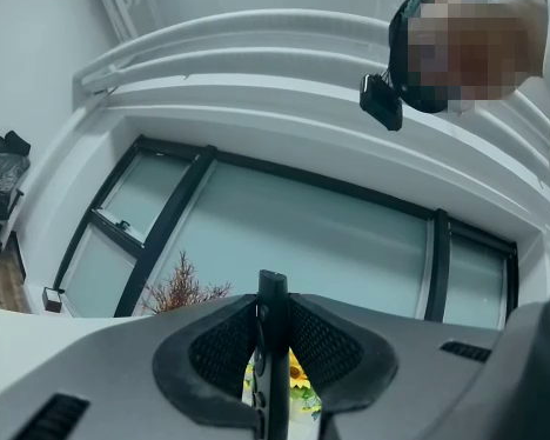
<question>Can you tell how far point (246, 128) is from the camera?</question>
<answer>95.1 centimeters</answer>
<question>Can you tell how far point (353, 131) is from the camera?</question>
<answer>87.6 centimeters</answer>
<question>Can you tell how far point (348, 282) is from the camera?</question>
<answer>92.3 centimeters</answer>
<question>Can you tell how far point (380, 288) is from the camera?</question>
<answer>89.0 centimeters</answer>
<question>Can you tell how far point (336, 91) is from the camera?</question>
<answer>77.0 centimeters</answer>
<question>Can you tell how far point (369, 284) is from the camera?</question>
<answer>90.6 centimeters</answer>
